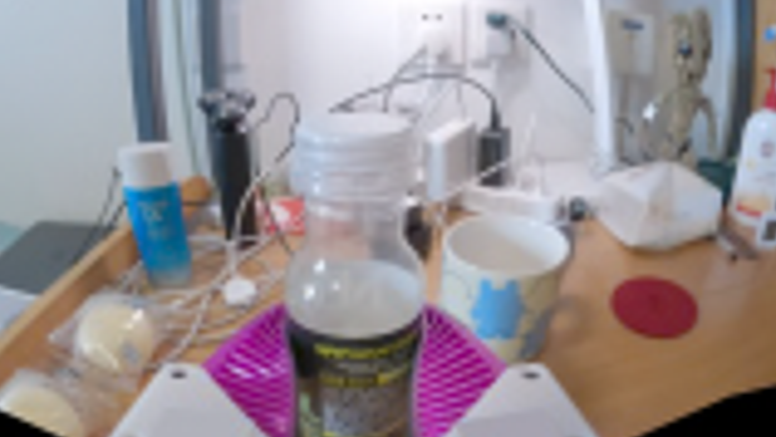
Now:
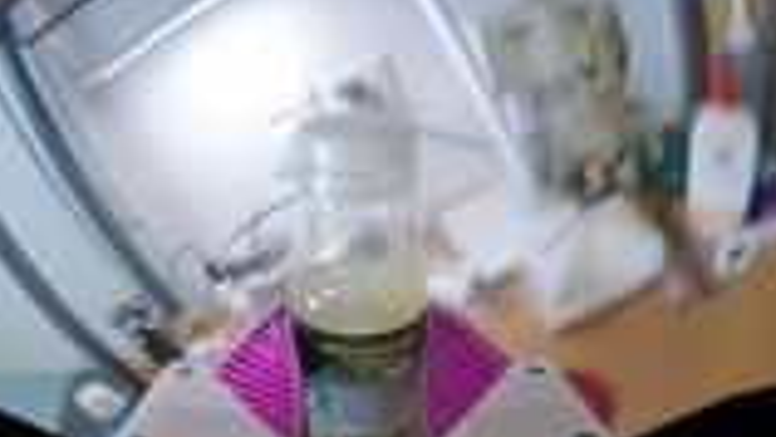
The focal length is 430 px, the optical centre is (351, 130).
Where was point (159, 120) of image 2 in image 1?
out of view
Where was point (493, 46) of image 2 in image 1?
[612, 29]
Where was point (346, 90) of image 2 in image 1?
[493, 18]
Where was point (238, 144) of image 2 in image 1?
[381, 25]
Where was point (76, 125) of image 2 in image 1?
out of view
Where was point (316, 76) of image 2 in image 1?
out of view
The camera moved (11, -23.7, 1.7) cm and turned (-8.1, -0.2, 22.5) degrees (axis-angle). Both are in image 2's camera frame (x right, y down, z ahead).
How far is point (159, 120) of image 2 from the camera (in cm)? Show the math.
Same point in image 1: out of view, so can't triangulate
Depth ≈ 50.0 cm
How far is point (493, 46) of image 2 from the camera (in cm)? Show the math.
Same point in image 1: (612, 29)
Lens distortion: too large to triangulate
Depth ≈ 43.4 cm
